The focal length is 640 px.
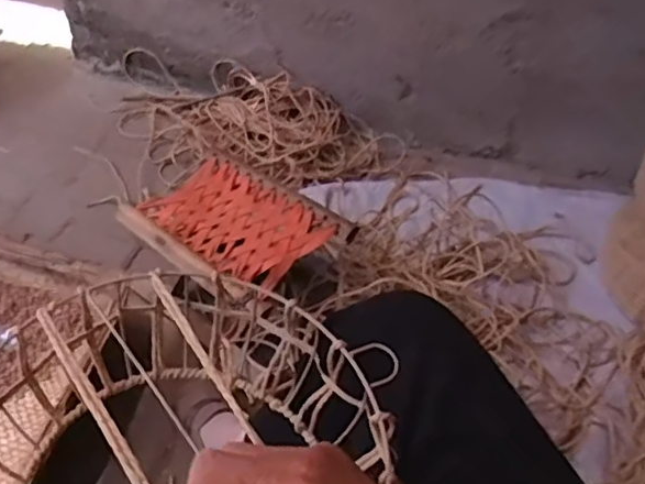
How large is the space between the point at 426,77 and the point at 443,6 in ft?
0.50

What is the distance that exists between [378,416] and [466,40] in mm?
939

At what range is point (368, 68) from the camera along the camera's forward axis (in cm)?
130.2

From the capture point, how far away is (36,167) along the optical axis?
125.4 centimetres

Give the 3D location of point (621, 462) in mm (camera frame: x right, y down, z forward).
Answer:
(403, 299, 943)

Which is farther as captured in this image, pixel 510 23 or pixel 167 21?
pixel 167 21

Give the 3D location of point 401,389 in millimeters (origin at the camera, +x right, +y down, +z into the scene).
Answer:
(54, 104, 466)

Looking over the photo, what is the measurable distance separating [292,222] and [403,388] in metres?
0.52

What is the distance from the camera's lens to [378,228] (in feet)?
3.86

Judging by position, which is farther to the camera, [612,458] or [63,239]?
[63,239]

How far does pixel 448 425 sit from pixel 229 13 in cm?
103.3

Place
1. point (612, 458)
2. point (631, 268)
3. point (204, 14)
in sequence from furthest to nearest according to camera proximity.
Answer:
point (204, 14) > point (631, 268) > point (612, 458)

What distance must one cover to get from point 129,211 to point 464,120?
732mm

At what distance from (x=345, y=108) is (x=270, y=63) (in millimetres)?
187

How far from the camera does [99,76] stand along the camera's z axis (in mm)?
1481

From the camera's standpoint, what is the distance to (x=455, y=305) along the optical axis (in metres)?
1.07

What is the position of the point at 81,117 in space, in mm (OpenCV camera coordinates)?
(-534, -277, 1363)

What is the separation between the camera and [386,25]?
4.001ft

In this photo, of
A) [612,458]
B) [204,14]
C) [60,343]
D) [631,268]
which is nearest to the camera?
[60,343]

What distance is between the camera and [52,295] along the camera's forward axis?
99.4 cm

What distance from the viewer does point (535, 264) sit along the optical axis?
1.15 m

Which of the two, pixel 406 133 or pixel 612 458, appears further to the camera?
pixel 406 133

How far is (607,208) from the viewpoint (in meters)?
1.34
